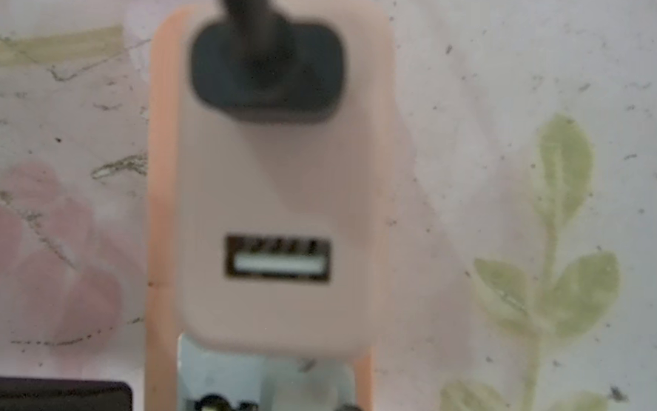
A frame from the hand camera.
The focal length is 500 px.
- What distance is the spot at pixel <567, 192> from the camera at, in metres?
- The depth is 0.132 metres.
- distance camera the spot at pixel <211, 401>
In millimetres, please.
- 109 millimetres from the camera.
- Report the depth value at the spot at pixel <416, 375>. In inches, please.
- Approximately 5.4 inches.
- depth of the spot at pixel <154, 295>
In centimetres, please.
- That's 10.7 centimetres.
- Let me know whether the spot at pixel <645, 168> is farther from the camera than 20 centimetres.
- No.
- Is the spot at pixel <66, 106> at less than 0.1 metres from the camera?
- No.
